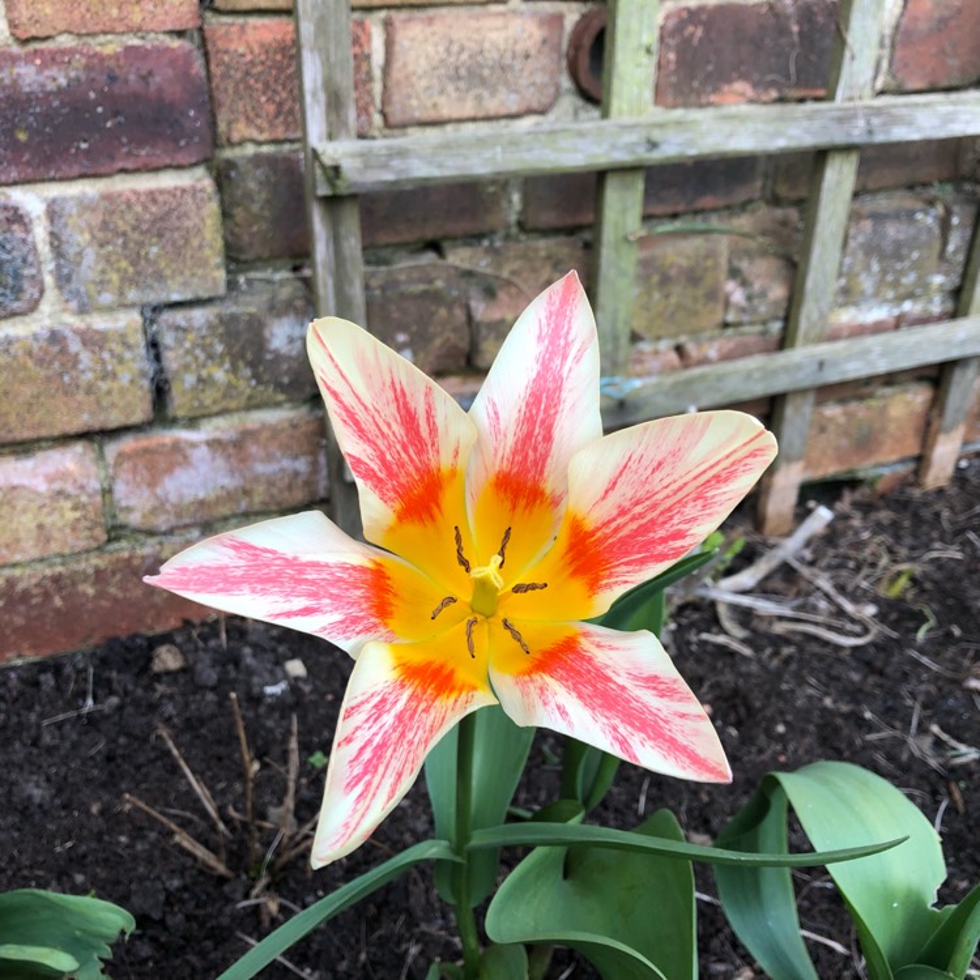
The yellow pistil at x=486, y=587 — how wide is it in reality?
About 0.2 inches across.
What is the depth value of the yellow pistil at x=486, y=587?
I'd estimate 13.8 inches.
